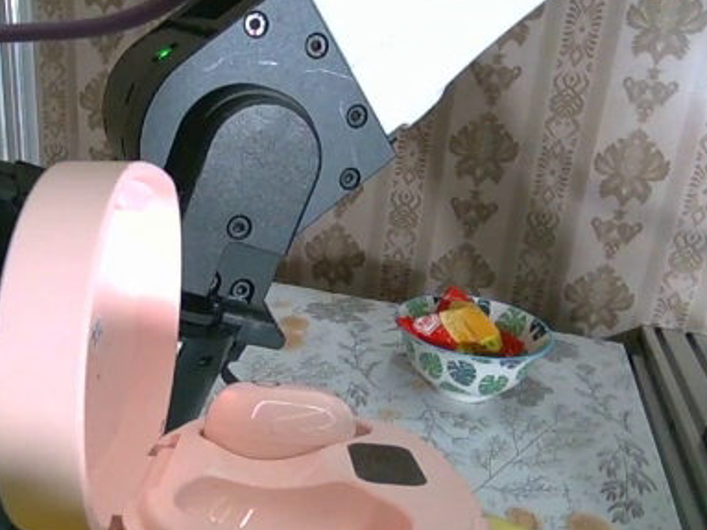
Suppose the picture is spun 180°: on which side of the earbud near 264,421 does the lid land, right or left?
right

Would the earbud near 264,421 have to move leftward in the image to sit directly above or below the lid?
yes

Using top-left origin pixel coordinates, which of the lid or the earbud near 264,421 has the maximum vertical coordinate?
the earbud

Say someone nudges the patterned bowl near 462,375 straight away from the middle of the picture. Would it slide left or right?
right

Would turning the camera right reduce the error in centring the patterned bowl near 462,375?
yes

A caption banner slides in from one edge of the photo. From which edge, top or bottom, must it come to cover the lid before the earbud near 264,421?
top

